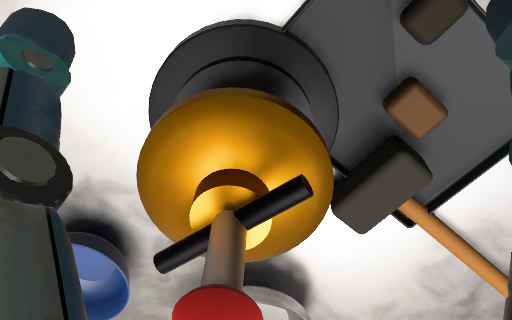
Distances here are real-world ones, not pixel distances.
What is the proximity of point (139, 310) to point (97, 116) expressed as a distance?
286 millimetres

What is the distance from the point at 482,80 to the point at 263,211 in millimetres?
288

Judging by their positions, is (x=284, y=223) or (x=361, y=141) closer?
(x=284, y=223)

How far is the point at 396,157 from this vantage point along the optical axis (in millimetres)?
435

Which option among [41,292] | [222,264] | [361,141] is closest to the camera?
[41,292]

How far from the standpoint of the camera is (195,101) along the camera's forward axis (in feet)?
1.020

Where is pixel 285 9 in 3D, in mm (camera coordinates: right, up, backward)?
(27, 139, -419)

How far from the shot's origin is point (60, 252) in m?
0.057

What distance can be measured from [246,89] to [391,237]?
1.036 feet

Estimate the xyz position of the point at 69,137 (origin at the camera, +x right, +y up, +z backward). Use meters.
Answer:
(-0.202, 0.024, -0.490)

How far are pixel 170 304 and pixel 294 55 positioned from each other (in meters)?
0.380

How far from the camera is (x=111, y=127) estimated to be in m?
0.483

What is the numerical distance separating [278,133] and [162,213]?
0.110 meters

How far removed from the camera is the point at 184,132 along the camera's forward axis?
1.022 ft

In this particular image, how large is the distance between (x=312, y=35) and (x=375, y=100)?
3.66 inches

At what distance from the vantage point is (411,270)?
1.863 feet

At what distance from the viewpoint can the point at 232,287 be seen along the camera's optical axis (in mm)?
227

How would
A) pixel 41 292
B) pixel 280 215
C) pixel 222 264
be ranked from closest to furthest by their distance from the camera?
pixel 41 292 → pixel 222 264 → pixel 280 215

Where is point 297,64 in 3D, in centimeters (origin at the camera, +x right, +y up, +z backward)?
(3.8, 8.8, -41.6)

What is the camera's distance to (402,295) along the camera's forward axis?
1.932ft

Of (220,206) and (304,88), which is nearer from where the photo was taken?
(220,206)

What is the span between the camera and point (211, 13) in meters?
0.423

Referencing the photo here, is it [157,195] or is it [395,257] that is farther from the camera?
[395,257]
